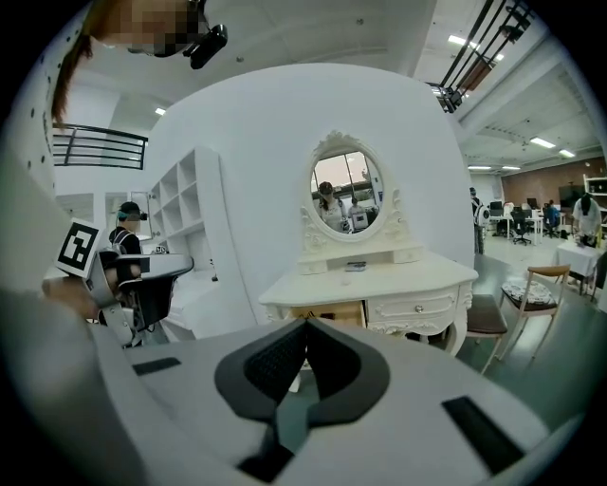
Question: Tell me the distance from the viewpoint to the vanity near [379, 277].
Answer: Approximately 60.5 cm.

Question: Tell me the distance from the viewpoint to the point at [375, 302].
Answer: Approximately 50.8 cm.

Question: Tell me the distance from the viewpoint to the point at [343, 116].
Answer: Approximately 74.6 cm.

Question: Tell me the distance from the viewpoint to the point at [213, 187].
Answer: Approximately 101.2 cm.

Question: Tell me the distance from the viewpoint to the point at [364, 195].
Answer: Approximately 83.8 cm.

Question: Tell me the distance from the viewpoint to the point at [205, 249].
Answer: Approximately 128.0 cm.

